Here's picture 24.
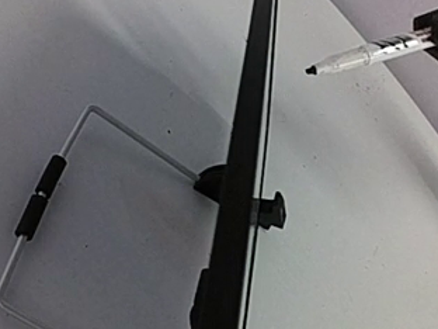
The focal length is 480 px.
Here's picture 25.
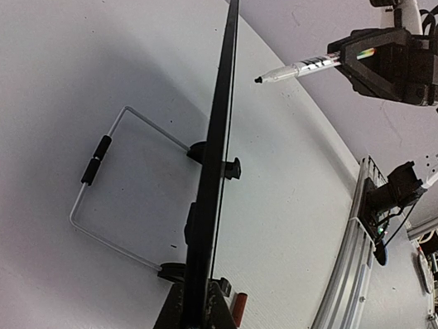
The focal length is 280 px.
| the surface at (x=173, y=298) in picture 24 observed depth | 0.290 m |
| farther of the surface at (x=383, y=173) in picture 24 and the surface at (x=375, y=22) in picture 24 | the surface at (x=375, y=22) in picture 24 |
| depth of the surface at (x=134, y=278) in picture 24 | 0.282 m |
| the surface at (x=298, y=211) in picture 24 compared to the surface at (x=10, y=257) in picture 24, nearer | the surface at (x=10, y=257) in picture 24 |
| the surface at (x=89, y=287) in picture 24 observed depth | 0.261 m |
